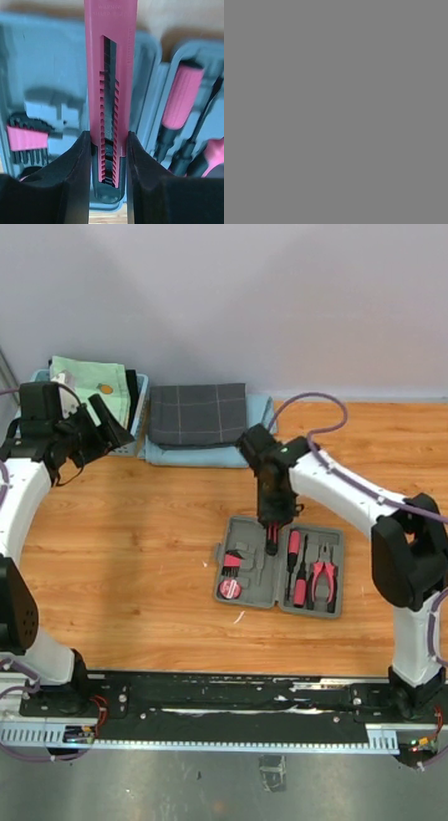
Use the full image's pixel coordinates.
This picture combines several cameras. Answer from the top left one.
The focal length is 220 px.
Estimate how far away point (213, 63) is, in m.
0.168
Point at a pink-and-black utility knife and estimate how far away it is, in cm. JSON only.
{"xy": [109, 54], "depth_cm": 10.8}
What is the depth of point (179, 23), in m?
0.162
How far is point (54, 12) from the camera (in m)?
0.155
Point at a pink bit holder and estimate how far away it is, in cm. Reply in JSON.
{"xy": [26, 139], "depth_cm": 19.6}
